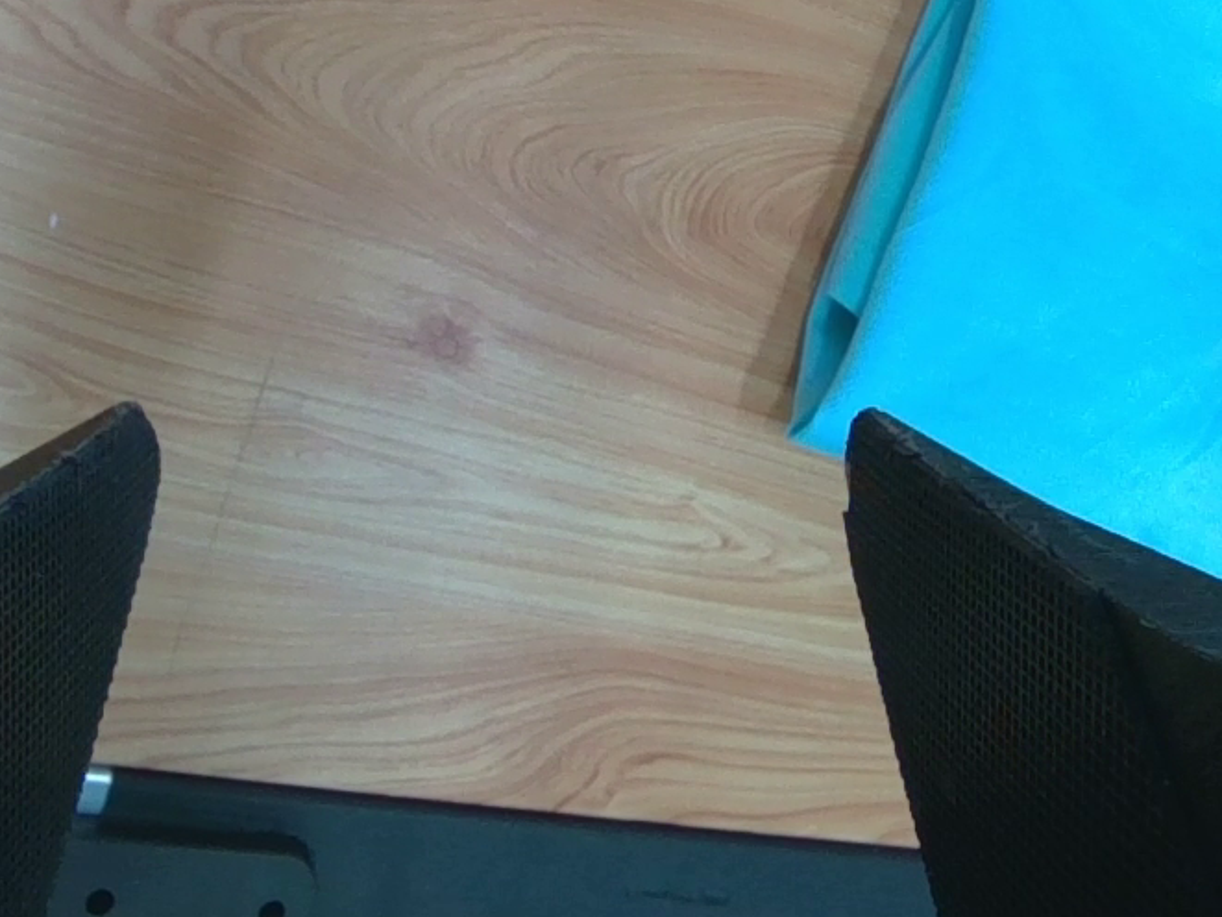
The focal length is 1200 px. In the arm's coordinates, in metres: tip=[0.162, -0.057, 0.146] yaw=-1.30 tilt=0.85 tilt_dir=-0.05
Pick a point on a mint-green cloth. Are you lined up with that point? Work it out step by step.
Mint-green cloth: pixel (1206, 191)
Where the gripper would land if lowered straight down: (297, 317)
Offset right in the image ≈ 0.261 m
Offset up in the image ≈ 0.032 m
Image right, in the arm's axes = (cos(yaw), sin(yaw)) = (cos(-1.30), sin(-1.30)) = (0.267, -0.964)
Image up, in the arm's axes = (-sin(yaw), cos(yaw)) = (0.964, 0.267)
Move = offset right * image right + offset up * image up = 0.261 * (0.267, -0.964) + 0.032 * (0.964, 0.267) = (0.101, -0.243) m
Target = tip + move = (0.162, -0.057) + (0.101, -0.243) = (0.263, -0.300) m
Length of the move = sqrt(0.101^2 + (-0.243)^2) = 0.263 m
Lined up (within 0.02 m)? 0.263 >= 0.02, so no
